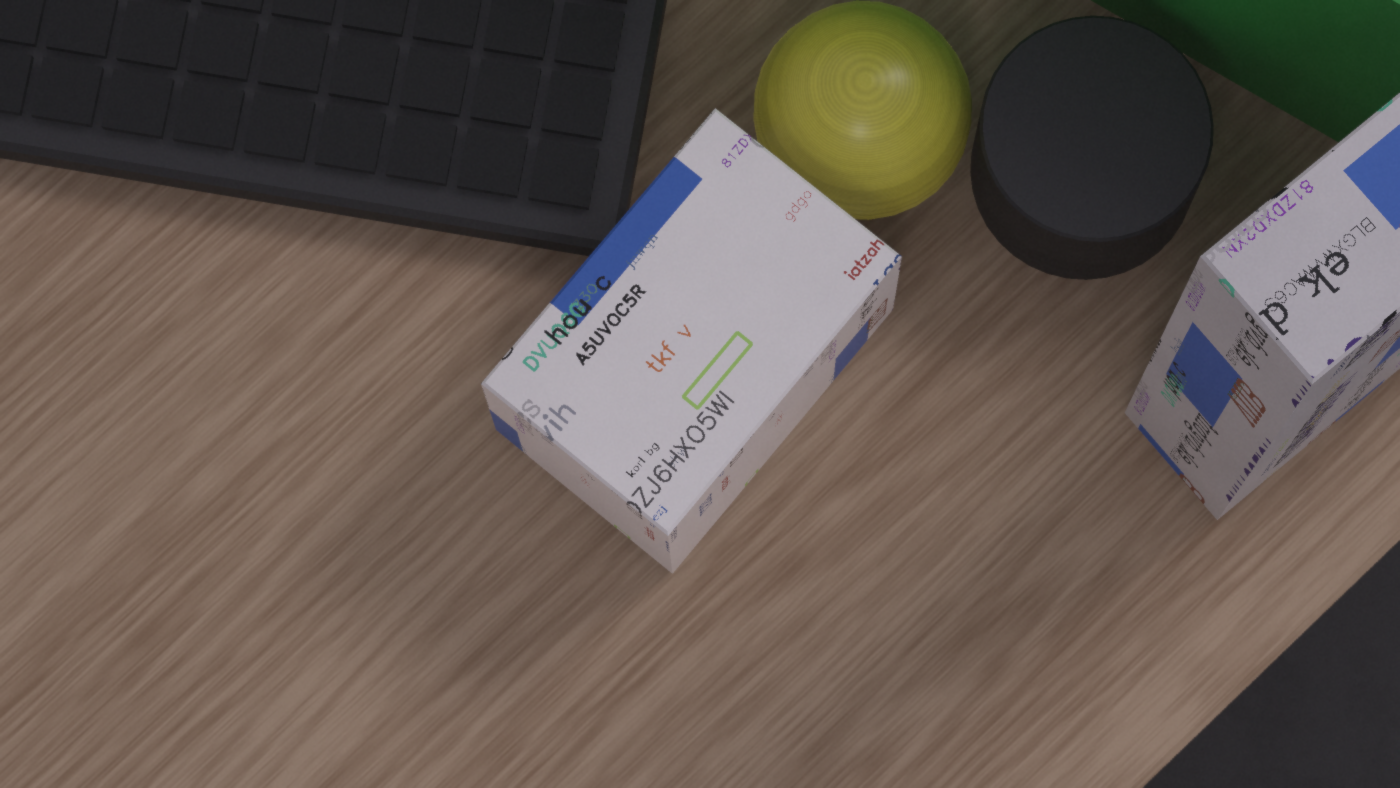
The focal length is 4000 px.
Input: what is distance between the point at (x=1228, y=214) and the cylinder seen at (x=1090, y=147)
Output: ~6cm
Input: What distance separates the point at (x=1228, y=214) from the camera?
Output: ~106cm
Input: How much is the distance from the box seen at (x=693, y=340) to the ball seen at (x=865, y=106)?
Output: ~8cm
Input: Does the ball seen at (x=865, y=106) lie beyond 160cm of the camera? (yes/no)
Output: No
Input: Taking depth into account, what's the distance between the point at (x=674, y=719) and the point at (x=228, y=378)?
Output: ~15cm
